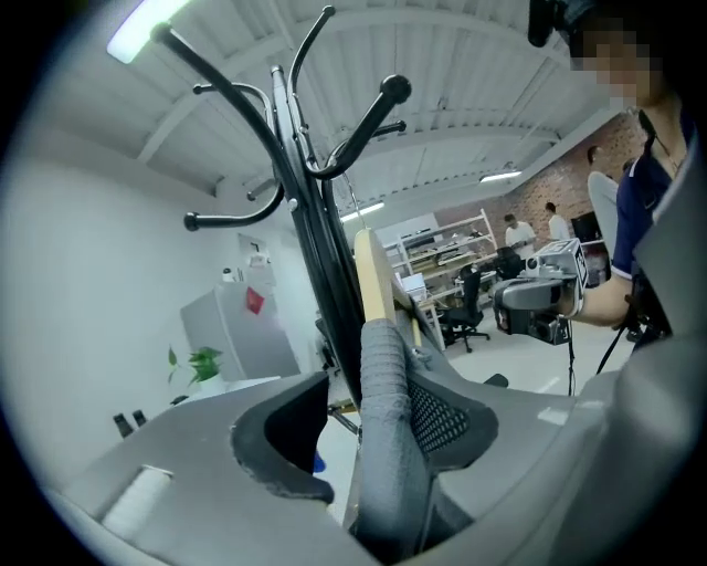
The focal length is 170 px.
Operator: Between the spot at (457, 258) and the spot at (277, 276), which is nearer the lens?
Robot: The spot at (277, 276)
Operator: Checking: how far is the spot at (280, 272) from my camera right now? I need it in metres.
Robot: 2.09 metres
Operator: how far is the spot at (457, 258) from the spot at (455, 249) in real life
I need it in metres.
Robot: 0.23 metres
